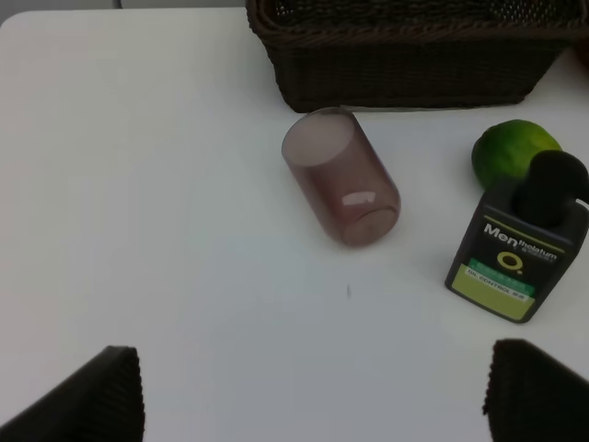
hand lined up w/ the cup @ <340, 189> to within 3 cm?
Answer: no
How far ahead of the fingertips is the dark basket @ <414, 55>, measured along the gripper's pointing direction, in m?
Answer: About 0.386 m along the axis.
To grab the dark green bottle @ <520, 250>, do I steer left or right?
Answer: For the dark green bottle @ <520, 250>, it's right.
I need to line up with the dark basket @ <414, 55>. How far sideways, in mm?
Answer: Approximately 96 mm to the right.
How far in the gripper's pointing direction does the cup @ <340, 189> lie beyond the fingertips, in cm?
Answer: The cup @ <340, 189>: 28.1 cm.
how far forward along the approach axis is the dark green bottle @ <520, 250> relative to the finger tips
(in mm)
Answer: Something like 205 mm.
